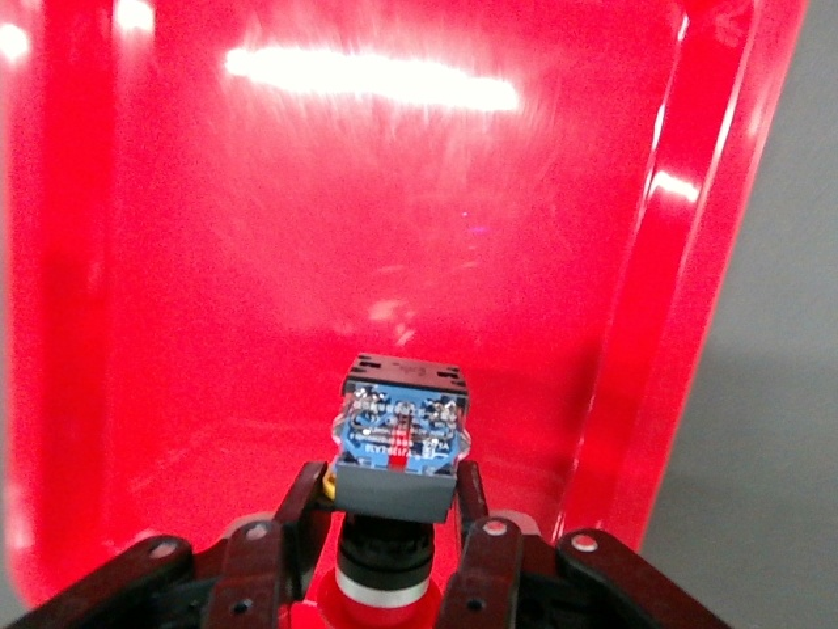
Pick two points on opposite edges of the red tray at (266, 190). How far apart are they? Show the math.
True size ≈ 26.6 cm
Opposite edges: (11, 301), (712, 301)
Apparent size = 712 - 11 = 701 px
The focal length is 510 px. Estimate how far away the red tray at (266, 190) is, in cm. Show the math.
Depth = focal length * true size / apparent size = 510 * 26.6 / 701 = 19.4 cm
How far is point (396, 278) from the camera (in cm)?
20.7
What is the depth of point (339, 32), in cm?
19.1
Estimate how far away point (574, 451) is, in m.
0.212
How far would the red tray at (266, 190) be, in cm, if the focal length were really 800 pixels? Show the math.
Depth = focal length * true size / apparent size = 800 * 26.6 / 701 = 30.4 cm
